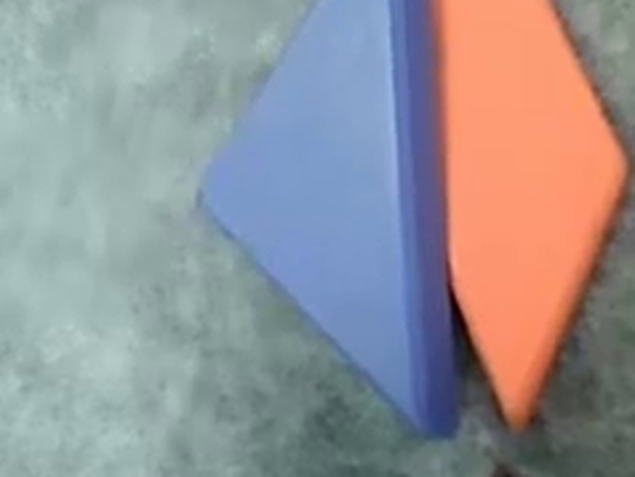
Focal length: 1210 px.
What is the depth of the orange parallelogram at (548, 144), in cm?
13.1
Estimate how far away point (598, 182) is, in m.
0.133
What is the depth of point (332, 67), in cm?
13.7
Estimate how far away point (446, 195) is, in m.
0.135
